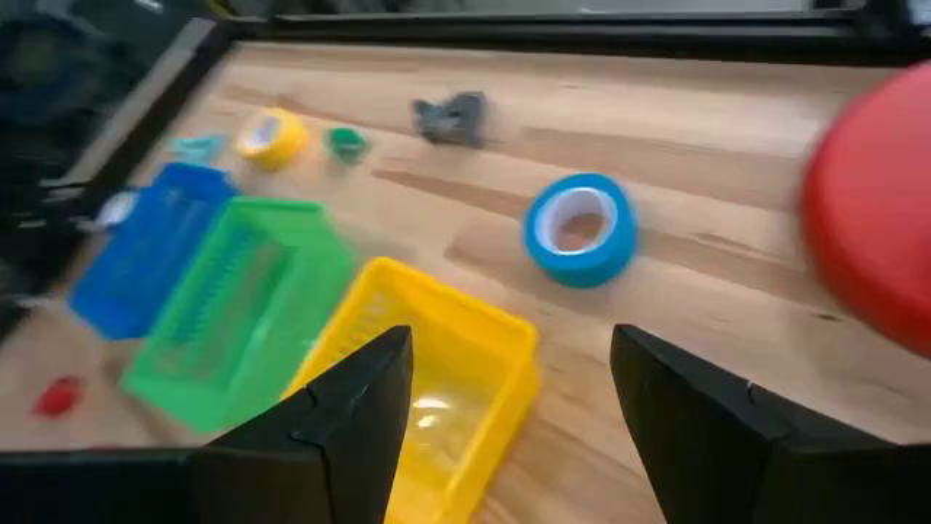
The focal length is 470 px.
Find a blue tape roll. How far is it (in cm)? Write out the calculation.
Position in the image: (586, 194)
Opposite edges: (544, 190), (622, 268)
Apparent size = √((622 - 544)² + (268 - 190)²) = 110 px
Real size ≈ 6.4 cm
Depth = focal length · real size / apparent size = 470 · 6.4 / 110 = 27.3 cm
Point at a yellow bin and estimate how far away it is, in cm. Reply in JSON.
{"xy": [476, 376], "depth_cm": 27.1}
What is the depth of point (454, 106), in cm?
35.9
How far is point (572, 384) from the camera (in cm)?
24.4
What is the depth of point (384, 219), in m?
0.362
